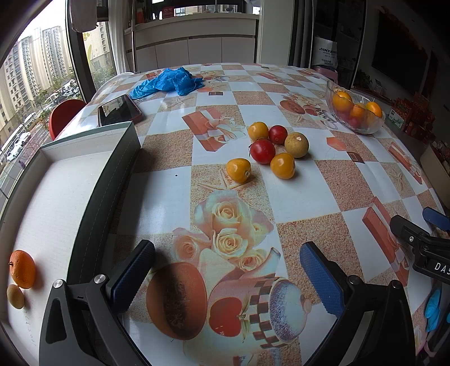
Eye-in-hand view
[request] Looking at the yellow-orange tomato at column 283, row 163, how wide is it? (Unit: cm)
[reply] I'd say 2.2 cm.
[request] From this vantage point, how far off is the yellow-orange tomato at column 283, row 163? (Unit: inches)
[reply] Looks like 5.4 in.
